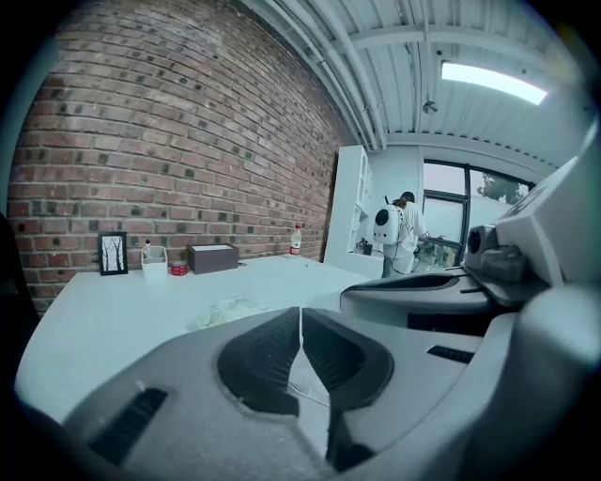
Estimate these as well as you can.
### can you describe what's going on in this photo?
it's a wide fisheye view from a gripper over a white table set against a brick wall, with a few items lined up along the back. a person in light clothing and a dark cap stands further back near the windows, by a tall white shelf. the ceiling is white with exposed pipes and a bright strip light.

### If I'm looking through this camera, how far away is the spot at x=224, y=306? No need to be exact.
0.24 metres

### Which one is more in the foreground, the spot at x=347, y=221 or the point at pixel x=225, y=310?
the point at pixel x=225, y=310

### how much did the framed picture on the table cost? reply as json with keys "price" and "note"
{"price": null, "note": "can't tell the price from a photo"}

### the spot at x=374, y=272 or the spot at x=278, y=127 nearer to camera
the spot at x=278, y=127

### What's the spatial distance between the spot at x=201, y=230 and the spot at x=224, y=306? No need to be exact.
0.48 metres

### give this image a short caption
gripper over a white table by a brick wall

